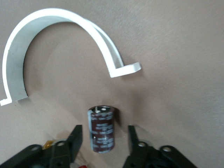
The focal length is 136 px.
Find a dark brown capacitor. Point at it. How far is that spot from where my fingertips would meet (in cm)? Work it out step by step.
Where the fingertips would meet: at (104, 136), depth ≈ 16.4 cm
Dark brown capacitor: at (102, 131), depth ≈ 14.7 cm
Forward = object depth - fingertip depth = 14.7 - 16.4 = -1.7 cm
Right of the fingertips ≈ -0.1 cm
Down from the fingertips ≈ -1.2 cm
Straight-line distance = sqrt(forward^2 + right^2 + down^2) = sqrt((-1.7)^2 + (-0.1)^2 + (-1.2)^2) = 2.1 cm
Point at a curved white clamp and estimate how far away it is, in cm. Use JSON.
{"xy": [39, 22], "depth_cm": 16.0}
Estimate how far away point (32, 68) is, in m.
0.193
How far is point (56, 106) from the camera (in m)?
0.192
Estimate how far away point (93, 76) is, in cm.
16.5
